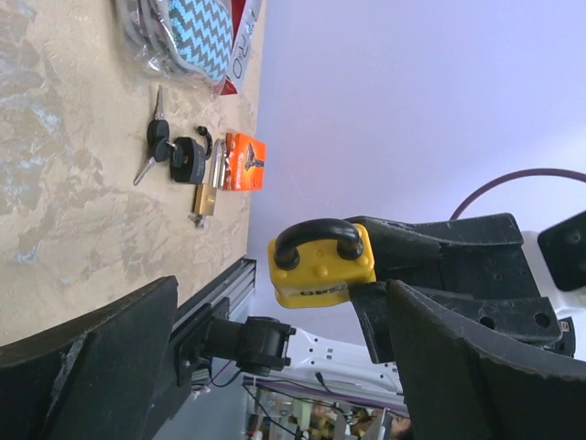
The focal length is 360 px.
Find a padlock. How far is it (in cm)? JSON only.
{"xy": [320, 257], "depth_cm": 16.0}
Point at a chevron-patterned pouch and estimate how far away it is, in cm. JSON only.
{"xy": [198, 25], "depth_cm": 34.6}
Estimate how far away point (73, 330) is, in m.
0.089
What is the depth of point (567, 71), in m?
0.699
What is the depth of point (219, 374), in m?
0.704
